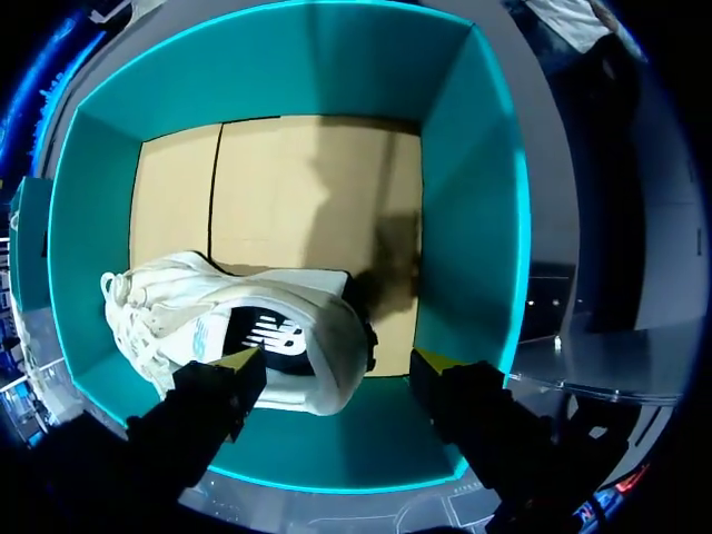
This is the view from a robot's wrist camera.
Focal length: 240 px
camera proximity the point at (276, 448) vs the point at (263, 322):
point at (276, 448)
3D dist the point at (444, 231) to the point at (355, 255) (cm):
8.4
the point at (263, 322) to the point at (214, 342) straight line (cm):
5.9
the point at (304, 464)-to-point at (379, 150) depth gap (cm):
9.6
